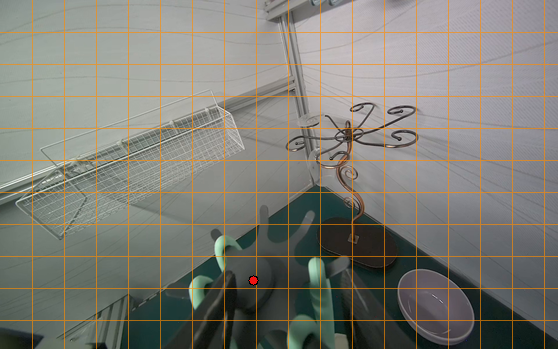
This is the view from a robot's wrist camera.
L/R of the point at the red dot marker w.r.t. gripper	left
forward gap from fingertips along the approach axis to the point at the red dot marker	1 centimeter
